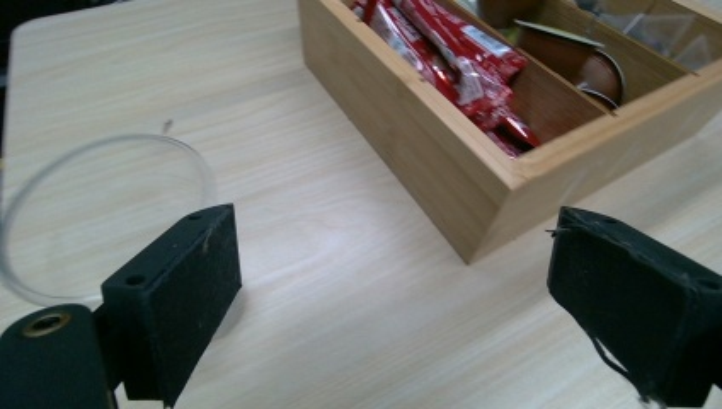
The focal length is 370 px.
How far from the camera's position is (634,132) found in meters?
0.19

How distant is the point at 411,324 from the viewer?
0.651 feet

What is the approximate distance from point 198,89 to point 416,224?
0.717 feet

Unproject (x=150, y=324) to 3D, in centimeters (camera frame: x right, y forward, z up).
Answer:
(-3.6, 6.3, -2.0)

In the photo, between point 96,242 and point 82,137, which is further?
point 82,137

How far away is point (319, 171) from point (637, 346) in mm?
213

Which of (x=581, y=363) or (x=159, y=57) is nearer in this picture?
(x=581, y=363)

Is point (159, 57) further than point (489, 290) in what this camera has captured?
Yes

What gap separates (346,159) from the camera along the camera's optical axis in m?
0.27

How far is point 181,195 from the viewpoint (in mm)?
247

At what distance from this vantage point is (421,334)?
0.20 meters

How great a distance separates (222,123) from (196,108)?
0.100ft

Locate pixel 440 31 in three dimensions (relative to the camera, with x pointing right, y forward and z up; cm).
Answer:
(4.7, 22.0, 10.4)

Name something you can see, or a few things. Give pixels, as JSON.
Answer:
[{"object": "clear cup", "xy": [103, 212]}]

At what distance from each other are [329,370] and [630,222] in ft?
0.69

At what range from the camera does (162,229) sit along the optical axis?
23.2 centimetres

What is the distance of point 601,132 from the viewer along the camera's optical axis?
0.590 ft

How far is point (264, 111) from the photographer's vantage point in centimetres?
29.6
